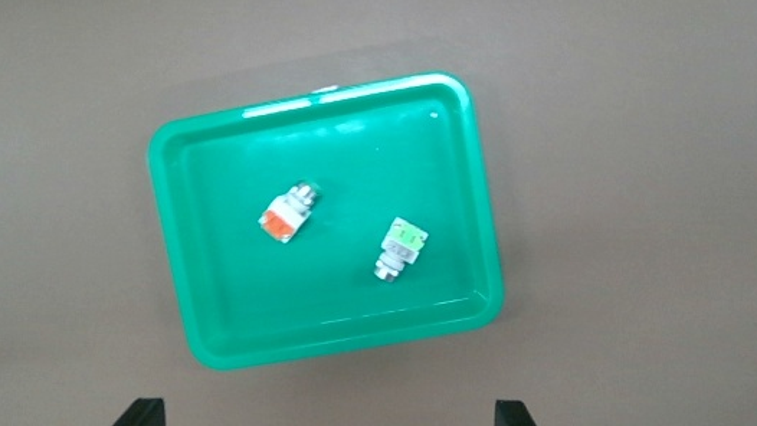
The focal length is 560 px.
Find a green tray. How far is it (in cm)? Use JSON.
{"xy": [386, 148], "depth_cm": 58.6}
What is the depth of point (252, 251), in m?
0.600
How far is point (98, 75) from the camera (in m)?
0.587
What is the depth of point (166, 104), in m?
0.588
